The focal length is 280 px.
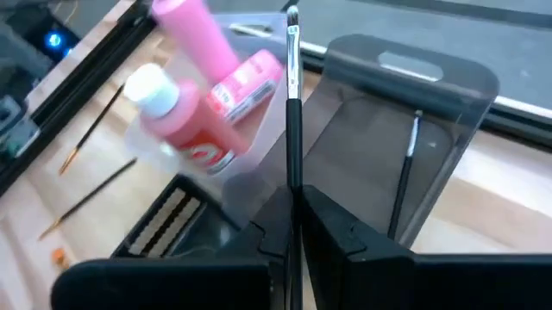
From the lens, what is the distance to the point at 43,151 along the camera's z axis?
47.1 centimetres

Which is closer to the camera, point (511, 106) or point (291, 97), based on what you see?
point (291, 97)

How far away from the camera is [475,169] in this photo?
0.247 m

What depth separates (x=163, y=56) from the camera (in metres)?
0.480

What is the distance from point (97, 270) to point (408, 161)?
276 mm

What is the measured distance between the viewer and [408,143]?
27.6 centimetres

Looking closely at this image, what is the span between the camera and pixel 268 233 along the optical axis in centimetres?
6.8

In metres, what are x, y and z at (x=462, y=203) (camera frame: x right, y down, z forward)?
(0.161, 0.041, 0.239)

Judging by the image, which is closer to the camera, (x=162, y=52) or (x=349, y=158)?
(x=349, y=158)

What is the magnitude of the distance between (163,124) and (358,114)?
0.671 ft

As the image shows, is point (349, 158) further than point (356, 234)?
Yes

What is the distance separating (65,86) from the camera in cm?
51.3

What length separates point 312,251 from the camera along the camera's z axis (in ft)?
0.282

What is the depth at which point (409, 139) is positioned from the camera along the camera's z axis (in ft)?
0.911

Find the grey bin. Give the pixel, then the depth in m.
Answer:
(405,112), 0.290 m

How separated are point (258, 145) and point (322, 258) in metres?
0.204

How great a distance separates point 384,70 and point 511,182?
0.476 feet

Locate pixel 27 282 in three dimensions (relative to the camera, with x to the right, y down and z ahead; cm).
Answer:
(-31.8, 16.3, 35.7)
